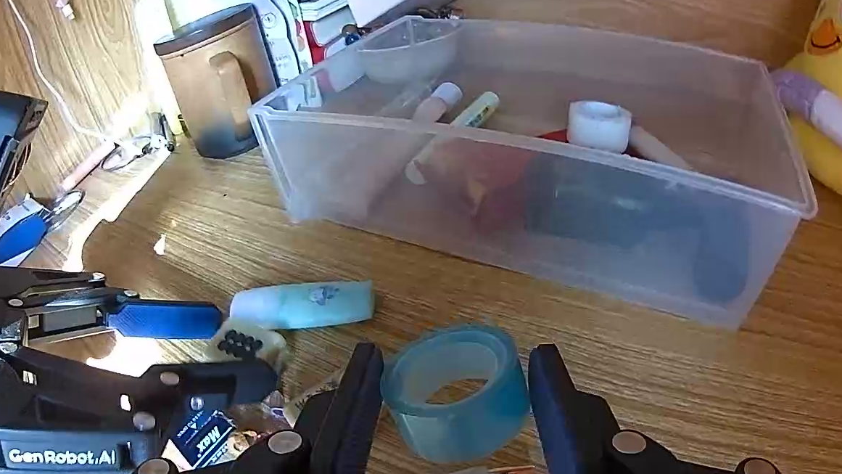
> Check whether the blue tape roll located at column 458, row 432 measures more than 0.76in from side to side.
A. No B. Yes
B
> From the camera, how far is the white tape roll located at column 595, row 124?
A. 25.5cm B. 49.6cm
A
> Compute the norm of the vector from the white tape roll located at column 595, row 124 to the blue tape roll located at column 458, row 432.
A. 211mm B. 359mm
A
